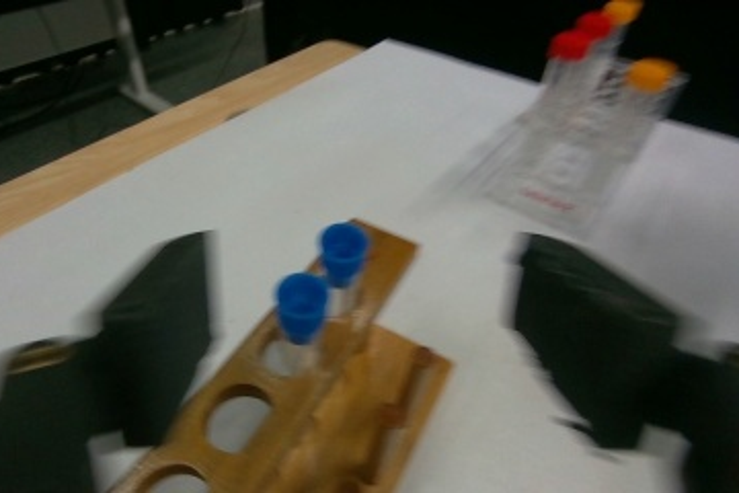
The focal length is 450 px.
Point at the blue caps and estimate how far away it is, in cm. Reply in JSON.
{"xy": [302, 305], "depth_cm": 13.3}
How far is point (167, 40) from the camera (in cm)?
220.0
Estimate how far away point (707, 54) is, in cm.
76.4
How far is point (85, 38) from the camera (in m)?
1.53
